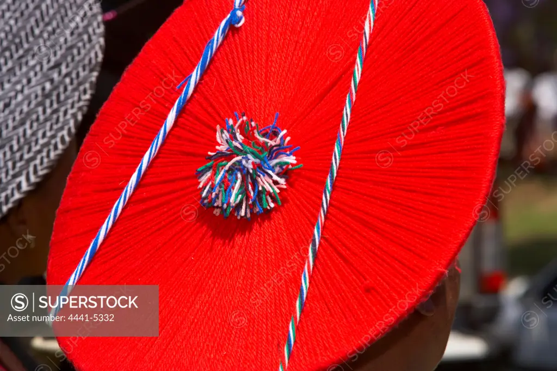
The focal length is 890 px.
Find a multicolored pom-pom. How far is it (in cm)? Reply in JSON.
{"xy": [247, 168], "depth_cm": 55.1}
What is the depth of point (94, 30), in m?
0.687
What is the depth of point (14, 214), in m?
0.711
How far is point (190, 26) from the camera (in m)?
0.624
